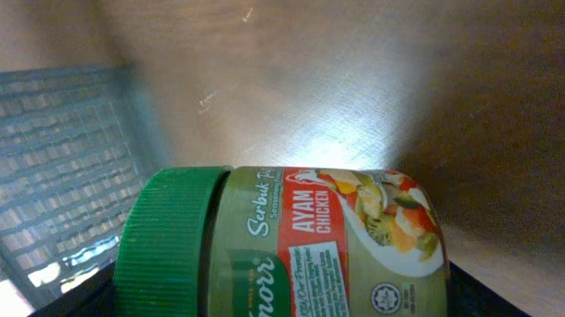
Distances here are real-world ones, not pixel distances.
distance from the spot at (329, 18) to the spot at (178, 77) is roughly 247 mm
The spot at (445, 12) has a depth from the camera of 82 mm.
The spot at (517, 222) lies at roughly 86 mm from the camera.
